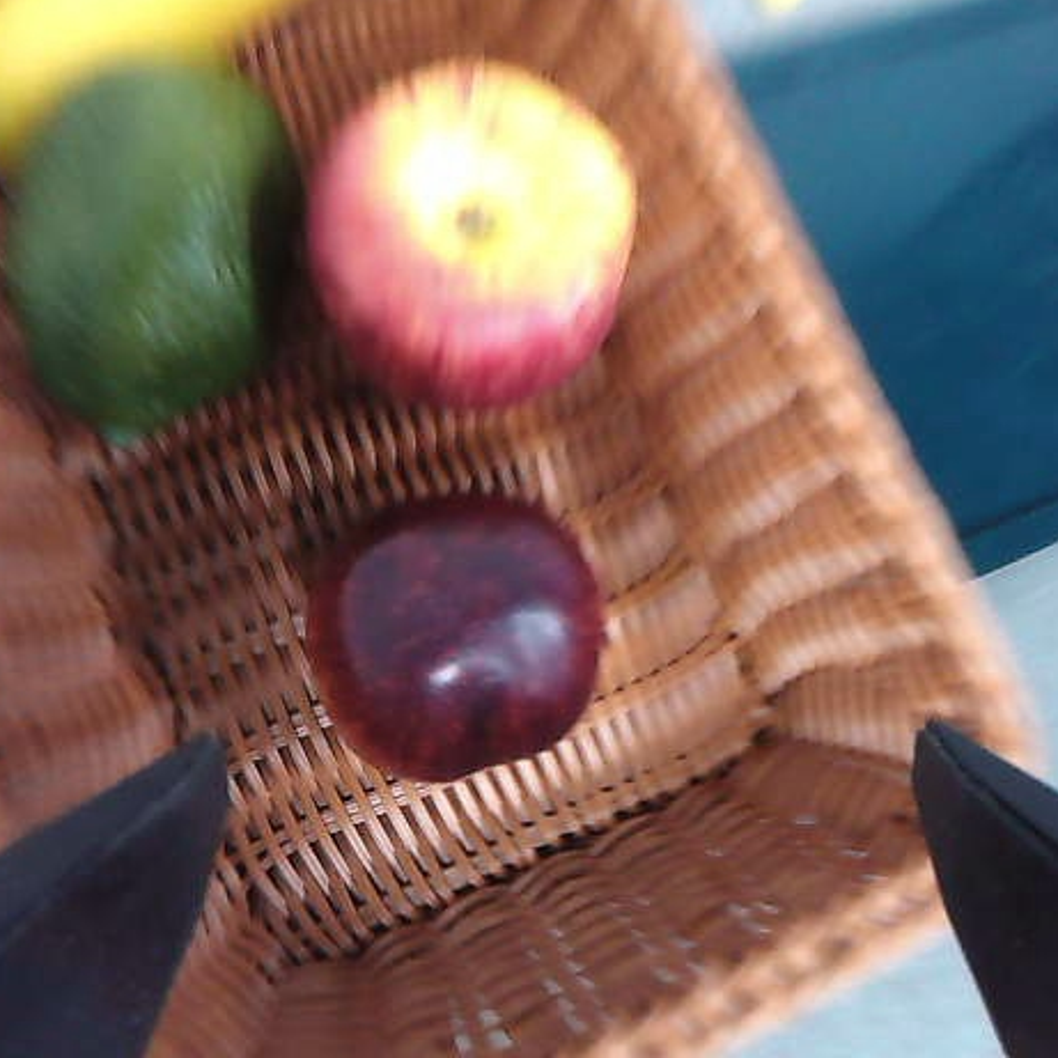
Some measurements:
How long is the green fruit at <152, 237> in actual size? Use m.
About 0.078 m, I think.
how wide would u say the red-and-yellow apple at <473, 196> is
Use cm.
It measures about 6.6 cm.
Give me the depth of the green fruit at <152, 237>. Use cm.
Estimated at 20.8 cm.
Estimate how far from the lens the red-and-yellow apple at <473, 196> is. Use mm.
That's 208 mm.
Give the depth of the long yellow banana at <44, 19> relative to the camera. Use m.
Approximately 0.227 m.
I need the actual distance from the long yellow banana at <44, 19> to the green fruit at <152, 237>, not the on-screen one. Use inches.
Roughly 2.5 in in a straight line.
